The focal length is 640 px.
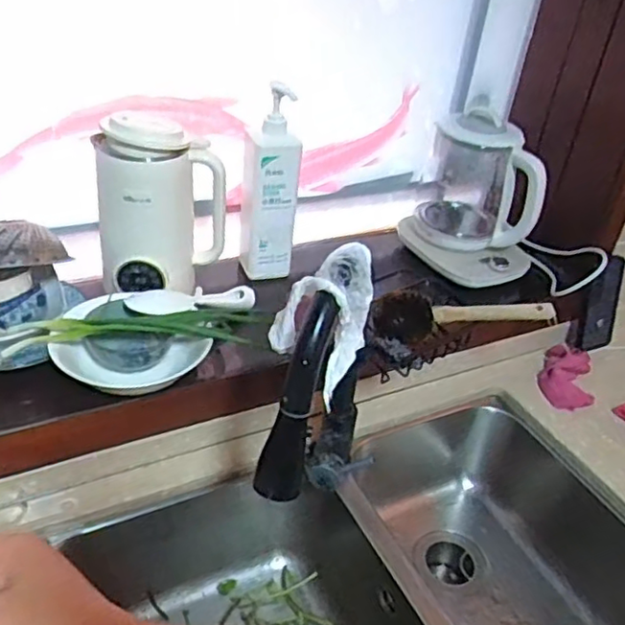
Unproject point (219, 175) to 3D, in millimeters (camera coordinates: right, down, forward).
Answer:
(-118, -174, 821)

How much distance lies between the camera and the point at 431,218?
1.112 m

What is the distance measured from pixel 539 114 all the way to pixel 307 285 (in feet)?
2.160

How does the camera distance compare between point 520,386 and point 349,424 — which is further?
point 520,386

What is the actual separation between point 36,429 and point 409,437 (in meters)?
0.717

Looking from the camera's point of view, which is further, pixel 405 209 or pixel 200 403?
pixel 405 209

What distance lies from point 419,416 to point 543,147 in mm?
485

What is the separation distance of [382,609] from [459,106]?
2.513 ft

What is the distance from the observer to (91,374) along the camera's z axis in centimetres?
77.8

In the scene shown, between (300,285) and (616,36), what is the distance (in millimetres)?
616

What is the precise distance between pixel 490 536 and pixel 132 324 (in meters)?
0.632

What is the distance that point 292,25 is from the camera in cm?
88.1

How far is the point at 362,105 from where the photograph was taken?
0.996 metres

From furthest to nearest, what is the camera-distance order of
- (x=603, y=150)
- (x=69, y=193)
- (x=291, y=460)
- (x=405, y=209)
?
(x=405, y=209)
(x=603, y=150)
(x=69, y=193)
(x=291, y=460)

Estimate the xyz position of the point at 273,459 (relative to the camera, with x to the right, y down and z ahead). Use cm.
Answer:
(-3.5, 13.2, 58.0)

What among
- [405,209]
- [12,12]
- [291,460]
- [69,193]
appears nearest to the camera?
[291,460]

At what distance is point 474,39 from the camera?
1.003 m

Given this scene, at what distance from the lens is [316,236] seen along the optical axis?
1172 millimetres

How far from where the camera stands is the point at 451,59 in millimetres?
999

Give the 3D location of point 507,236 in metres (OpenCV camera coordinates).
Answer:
(0.320, -0.125, 1.058)

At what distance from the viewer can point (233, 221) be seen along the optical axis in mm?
1003

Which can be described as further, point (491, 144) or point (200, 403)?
point (491, 144)

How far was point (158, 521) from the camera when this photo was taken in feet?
3.043
